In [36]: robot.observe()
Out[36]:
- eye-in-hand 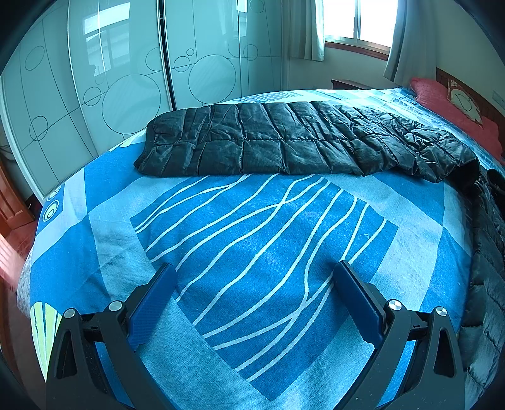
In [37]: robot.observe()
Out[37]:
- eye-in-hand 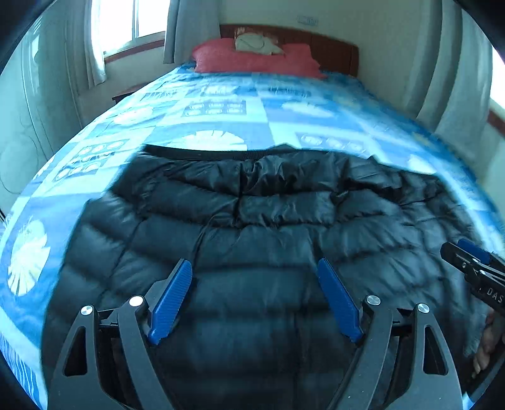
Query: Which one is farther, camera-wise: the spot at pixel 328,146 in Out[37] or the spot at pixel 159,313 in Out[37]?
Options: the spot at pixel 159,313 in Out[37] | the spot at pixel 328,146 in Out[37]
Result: the spot at pixel 328,146 in Out[37]
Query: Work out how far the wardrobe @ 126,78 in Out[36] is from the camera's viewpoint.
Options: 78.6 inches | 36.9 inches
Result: 36.9 inches
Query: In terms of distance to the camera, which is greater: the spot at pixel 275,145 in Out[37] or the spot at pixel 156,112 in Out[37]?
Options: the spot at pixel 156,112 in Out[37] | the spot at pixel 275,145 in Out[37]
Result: the spot at pixel 156,112 in Out[37]
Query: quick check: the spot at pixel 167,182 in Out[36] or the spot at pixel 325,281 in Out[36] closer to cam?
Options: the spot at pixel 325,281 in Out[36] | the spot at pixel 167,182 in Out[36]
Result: the spot at pixel 325,281 in Out[36]
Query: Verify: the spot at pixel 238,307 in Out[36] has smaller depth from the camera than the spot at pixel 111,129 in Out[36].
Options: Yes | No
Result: Yes
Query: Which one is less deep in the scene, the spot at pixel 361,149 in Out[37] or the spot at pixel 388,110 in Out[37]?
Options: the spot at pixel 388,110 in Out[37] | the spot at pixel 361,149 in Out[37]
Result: the spot at pixel 361,149 in Out[37]
